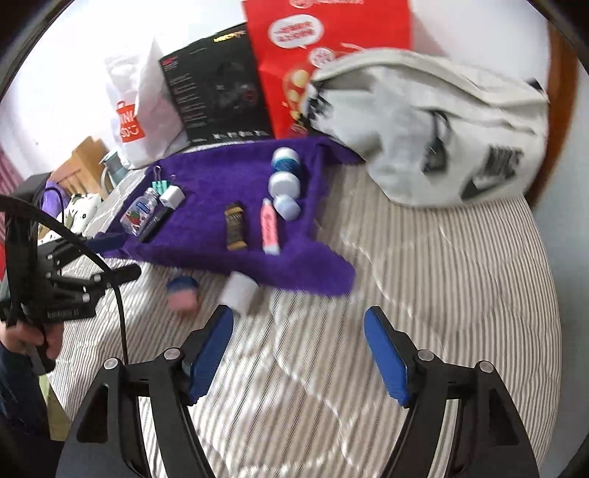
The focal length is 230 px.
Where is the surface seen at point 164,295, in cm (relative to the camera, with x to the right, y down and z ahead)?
(-16.0, 5.4, 23.1)

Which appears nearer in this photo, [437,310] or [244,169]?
[437,310]

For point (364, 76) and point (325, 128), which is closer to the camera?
point (364, 76)

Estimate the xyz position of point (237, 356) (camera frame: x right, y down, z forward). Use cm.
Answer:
(-5.5, 9.6, 18.3)

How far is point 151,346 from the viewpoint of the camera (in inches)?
7.66

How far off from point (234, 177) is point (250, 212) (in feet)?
0.305

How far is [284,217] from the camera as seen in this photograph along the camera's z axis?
9.94 inches

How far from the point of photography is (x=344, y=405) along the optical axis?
147mm

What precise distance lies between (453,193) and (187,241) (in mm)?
329

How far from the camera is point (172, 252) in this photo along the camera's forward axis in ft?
0.723

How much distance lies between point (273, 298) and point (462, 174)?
238 millimetres

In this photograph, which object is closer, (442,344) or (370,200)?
(442,344)

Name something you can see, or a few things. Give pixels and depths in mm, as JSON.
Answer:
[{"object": "white tube", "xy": [240, 292], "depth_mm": 194}, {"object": "purple towel", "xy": [206, 257], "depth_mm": 211}]

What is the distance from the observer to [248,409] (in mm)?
154

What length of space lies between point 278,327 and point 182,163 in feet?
1.140

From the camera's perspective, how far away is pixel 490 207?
236 millimetres

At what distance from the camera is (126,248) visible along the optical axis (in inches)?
9.66

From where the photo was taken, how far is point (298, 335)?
18.8 cm
